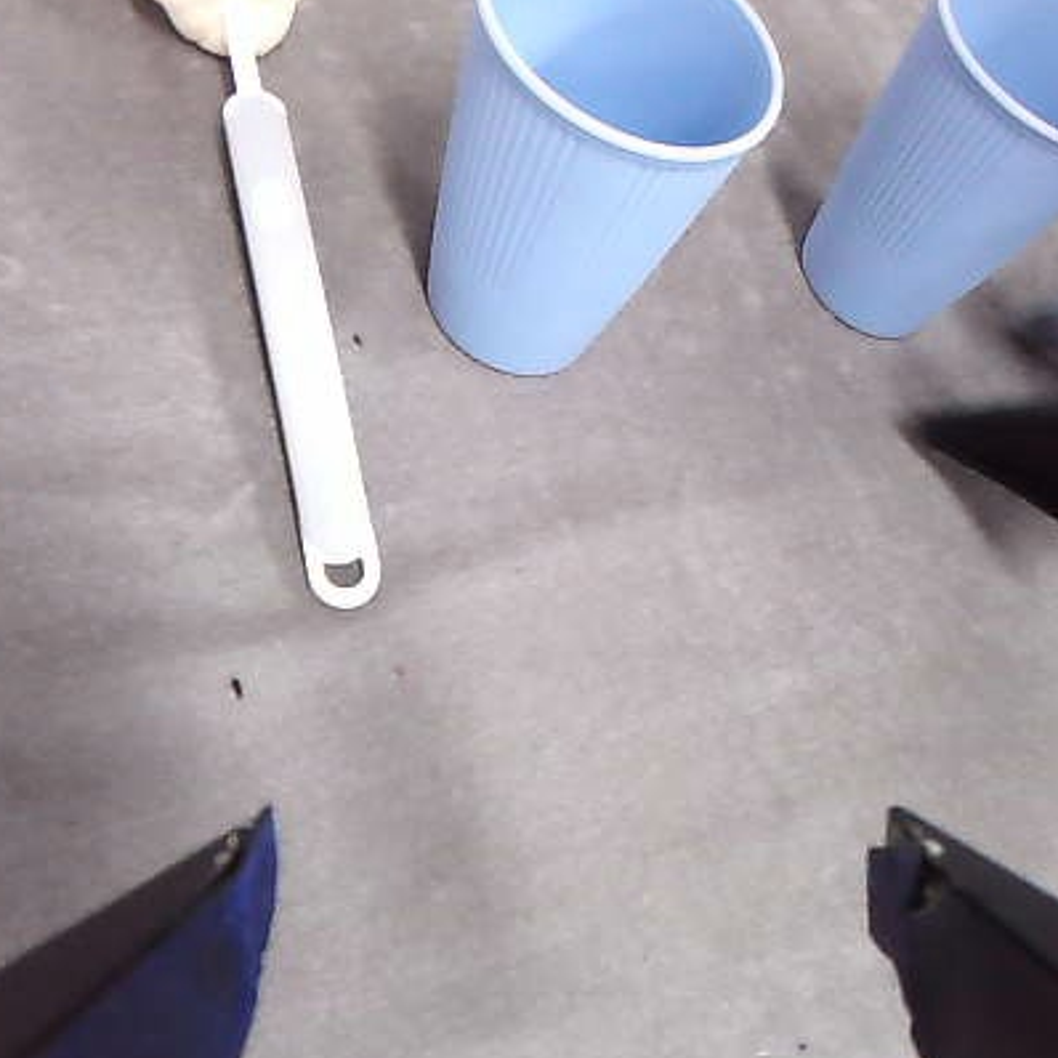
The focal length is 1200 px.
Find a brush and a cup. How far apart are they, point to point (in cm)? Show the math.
Brush: pixel (296, 320), depth ≈ 33.9 cm
Cup: pixel (984, 144), depth ≈ 35.1 cm
Offset across the image ≈ 20.4 cm
Depth offset = 35.1 - 33.9 = 1.2 cm
Distance = sqrt(offset across the image^2 + depth offset^2) = sqrt(20.4^2 + 1.2^2) = 20.4 cm
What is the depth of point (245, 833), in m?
0.124
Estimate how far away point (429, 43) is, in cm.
43.2
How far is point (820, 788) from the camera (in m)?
0.353
